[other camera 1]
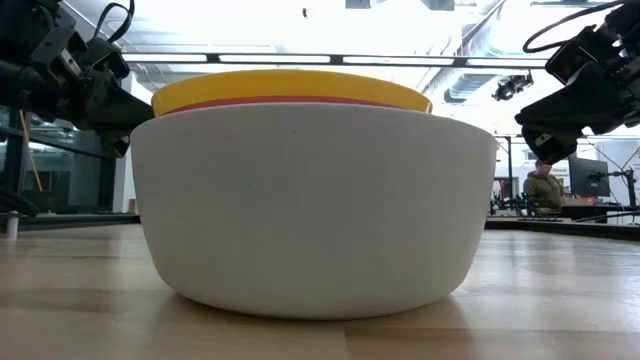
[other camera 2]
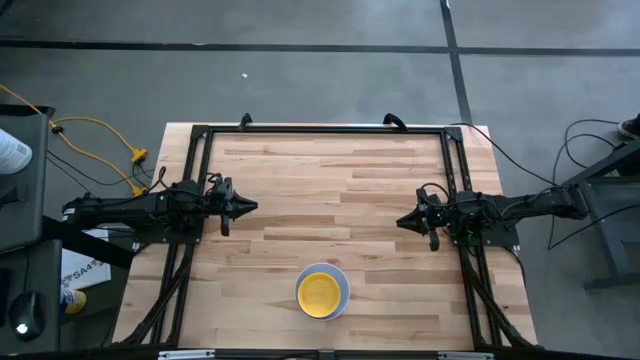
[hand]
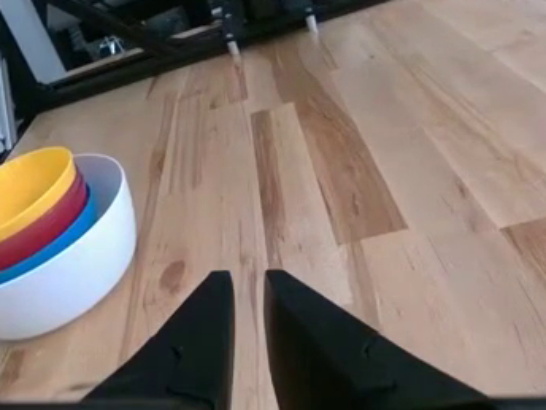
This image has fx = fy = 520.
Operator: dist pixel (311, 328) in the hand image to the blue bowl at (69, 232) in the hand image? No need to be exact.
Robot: 28 cm.
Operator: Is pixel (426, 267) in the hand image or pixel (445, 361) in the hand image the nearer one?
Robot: Pixel (445, 361) in the hand image.
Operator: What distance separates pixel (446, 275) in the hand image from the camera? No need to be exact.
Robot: 29 cm.
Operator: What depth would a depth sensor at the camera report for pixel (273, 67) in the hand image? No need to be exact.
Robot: 61 cm.
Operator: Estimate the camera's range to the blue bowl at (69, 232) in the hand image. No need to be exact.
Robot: 32 cm.
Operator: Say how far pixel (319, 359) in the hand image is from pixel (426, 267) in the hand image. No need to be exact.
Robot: 24 cm.
